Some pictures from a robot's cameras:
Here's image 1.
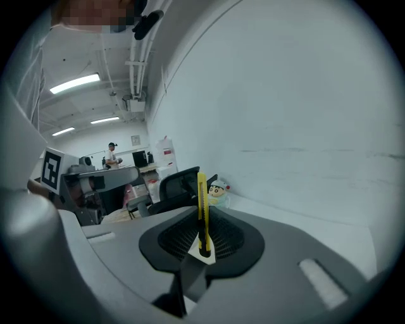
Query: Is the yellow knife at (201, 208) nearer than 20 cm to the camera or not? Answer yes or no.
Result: yes
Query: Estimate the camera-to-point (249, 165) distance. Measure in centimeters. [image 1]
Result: It's roughly 51.7 cm from the lens.
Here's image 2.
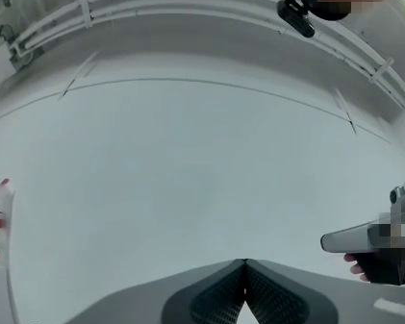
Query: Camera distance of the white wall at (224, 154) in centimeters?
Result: That's 69.8 cm.
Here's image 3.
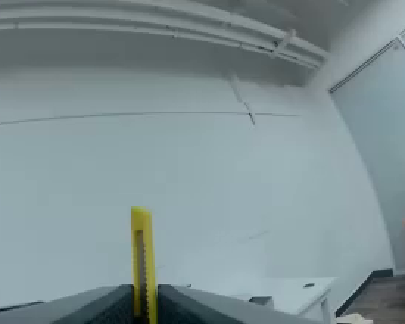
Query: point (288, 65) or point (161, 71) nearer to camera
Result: Point (161, 71) is in front.
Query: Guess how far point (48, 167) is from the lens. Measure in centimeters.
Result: It's roughly 111.5 cm from the lens.
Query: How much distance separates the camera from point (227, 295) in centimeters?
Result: That's 135.6 cm.
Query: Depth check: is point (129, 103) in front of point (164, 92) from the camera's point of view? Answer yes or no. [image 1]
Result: no
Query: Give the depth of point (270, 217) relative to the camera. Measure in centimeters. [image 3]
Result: Depth: 181.0 cm.
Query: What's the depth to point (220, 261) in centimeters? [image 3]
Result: It's about 142.9 cm away.
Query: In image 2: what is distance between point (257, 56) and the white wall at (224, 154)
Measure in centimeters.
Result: approx 131.7 cm
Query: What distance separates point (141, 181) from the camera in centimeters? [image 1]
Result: Estimated at 177.0 cm.
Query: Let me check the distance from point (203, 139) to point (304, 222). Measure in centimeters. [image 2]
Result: It's about 63.7 cm.
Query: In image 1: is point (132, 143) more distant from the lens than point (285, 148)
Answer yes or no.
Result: yes
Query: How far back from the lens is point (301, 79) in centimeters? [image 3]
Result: 318.8 cm or so.
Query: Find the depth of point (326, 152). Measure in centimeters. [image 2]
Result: I'd say 71.2 cm.
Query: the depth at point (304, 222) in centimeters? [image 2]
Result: Somewhere near 51.6 cm.
